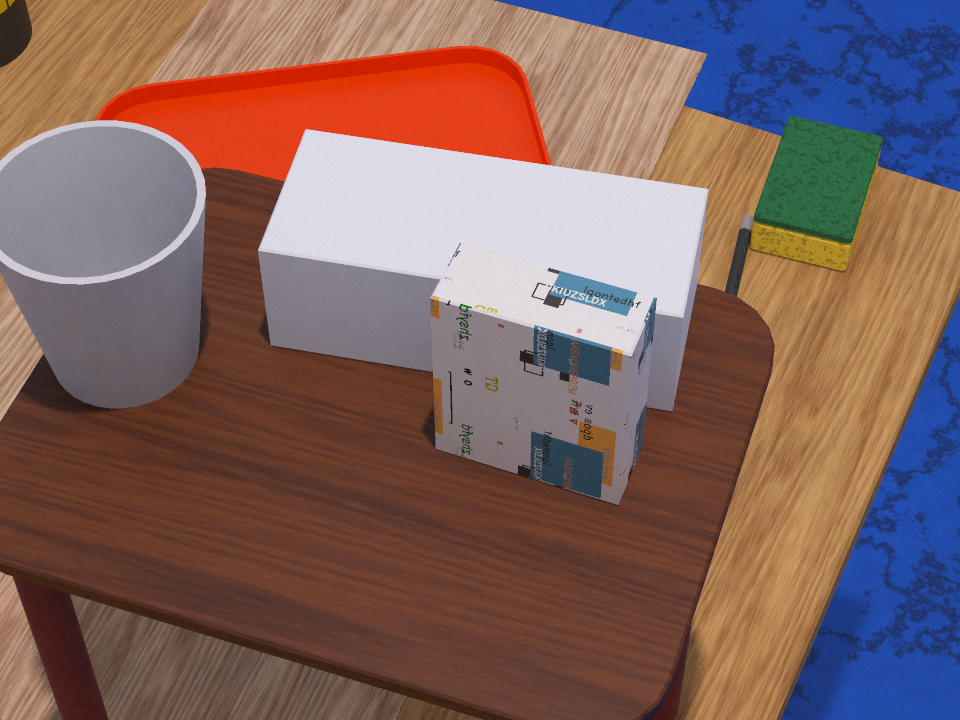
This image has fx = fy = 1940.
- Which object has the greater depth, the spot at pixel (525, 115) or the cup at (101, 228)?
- The spot at pixel (525, 115)
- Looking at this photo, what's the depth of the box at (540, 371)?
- 64.4cm
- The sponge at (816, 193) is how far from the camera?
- 114.6cm
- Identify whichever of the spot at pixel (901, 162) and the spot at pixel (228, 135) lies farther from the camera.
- The spot at pixel (901, 162)
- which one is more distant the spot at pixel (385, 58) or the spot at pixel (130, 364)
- The spot at pixel (385, 58)
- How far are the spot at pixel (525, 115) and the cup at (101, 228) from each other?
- 54.4cm
